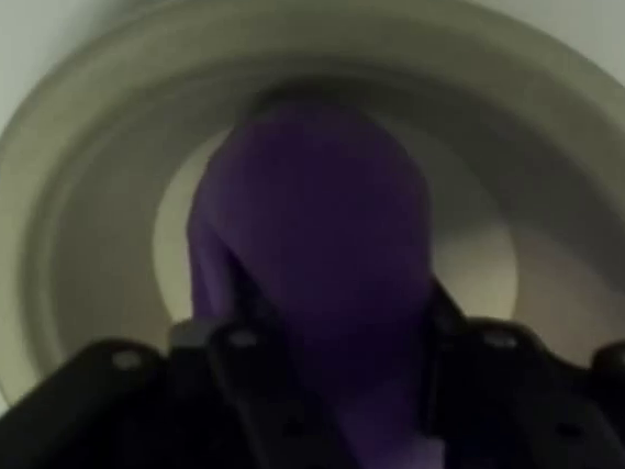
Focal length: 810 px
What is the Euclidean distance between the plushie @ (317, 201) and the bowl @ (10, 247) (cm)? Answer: 7.2 cm
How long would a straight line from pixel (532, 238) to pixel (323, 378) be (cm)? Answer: 7.0 cm
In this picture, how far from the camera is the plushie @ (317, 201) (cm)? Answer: 14.9 cm
